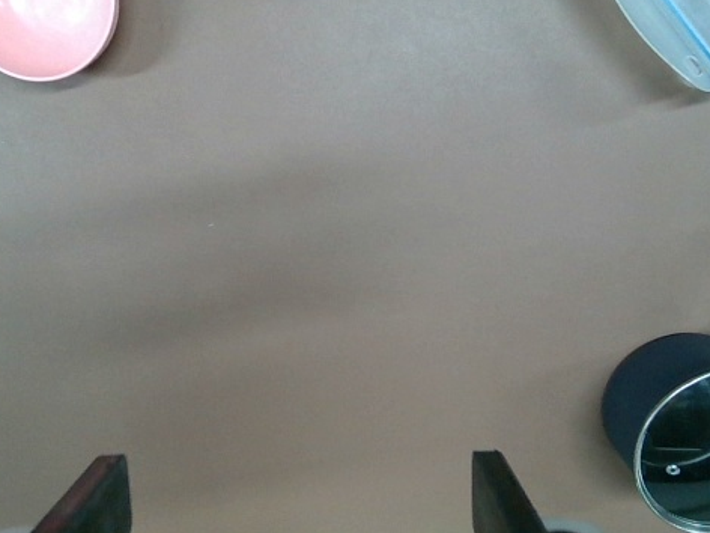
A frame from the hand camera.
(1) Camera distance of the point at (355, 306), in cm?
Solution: Estimated at 57.4 centimeters.
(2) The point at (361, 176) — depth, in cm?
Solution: Roughly 53.7 centimeters.
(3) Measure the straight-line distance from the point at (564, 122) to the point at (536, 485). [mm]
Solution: I get 382 millimeters.
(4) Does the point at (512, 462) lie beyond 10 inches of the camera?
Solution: yes
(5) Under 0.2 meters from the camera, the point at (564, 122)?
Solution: no
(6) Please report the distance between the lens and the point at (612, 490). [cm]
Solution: About 63.8 centimeters.
